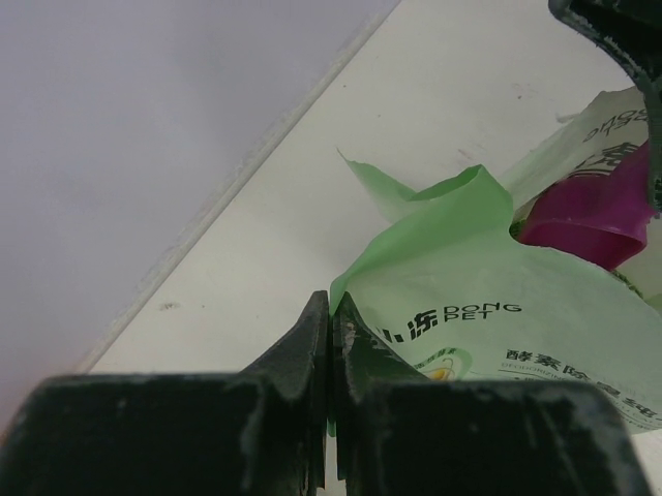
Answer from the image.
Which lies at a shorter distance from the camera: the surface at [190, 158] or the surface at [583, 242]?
surface at [583, 242]
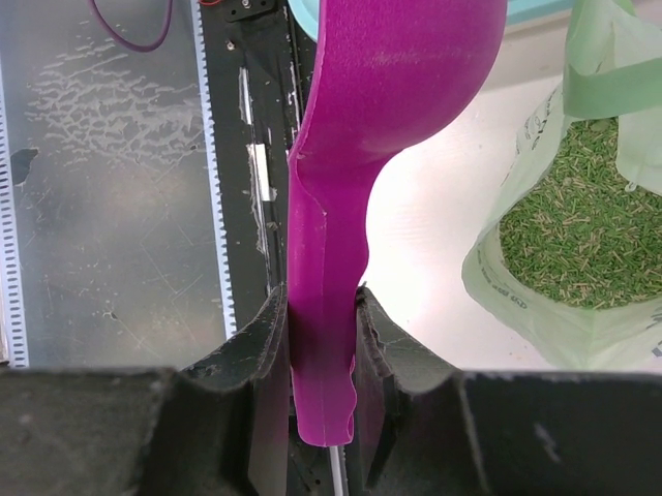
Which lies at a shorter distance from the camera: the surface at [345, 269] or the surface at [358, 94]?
surface at [358, 94]
